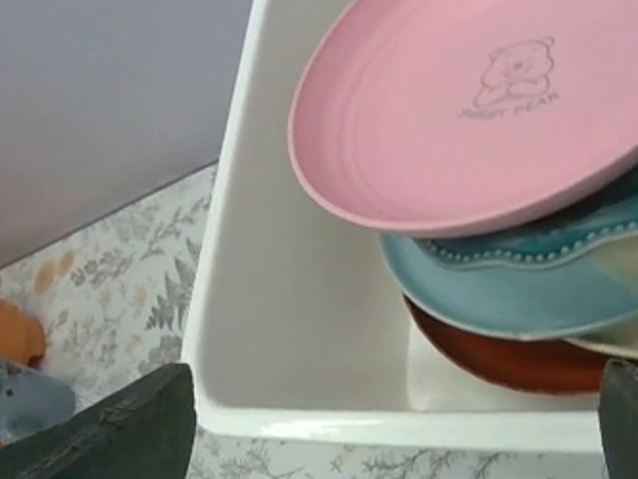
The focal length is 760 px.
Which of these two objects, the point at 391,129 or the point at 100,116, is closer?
the point at 391,129

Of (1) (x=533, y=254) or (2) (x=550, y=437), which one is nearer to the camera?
(2) (x=550, y=437)

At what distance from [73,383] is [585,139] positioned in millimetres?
605

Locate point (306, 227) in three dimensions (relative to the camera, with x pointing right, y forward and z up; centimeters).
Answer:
(-0.6, 41.1, 0.6)

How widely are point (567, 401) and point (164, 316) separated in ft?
1.351

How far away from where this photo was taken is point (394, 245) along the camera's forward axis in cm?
37.2

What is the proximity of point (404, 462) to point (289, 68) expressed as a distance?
240 millimetres

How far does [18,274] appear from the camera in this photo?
896 millimetres

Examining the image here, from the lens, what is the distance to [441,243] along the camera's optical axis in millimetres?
285

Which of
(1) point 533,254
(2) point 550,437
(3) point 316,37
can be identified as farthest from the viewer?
(3) point 316,37

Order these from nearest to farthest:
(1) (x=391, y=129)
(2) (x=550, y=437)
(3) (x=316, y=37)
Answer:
1. (2) (x=550, y=437)
2. (1) (x=391, y=129)
3. (3) (x=316, y=37)

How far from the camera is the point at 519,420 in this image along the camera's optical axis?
0.749ft

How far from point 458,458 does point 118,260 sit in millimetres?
446

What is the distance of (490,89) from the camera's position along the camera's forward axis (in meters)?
0.314

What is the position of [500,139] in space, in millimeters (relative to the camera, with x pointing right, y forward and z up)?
(70, 289, 39)

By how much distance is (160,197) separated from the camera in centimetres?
74.8

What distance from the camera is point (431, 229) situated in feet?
0.843

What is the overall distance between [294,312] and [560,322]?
0.147m

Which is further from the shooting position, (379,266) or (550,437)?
(379,266)

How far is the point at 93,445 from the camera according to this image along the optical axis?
0.103 metres

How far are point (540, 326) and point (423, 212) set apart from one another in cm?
7.1

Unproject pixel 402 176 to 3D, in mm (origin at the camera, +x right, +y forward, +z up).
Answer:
(34, 306, 25)

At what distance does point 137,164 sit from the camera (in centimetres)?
73.0
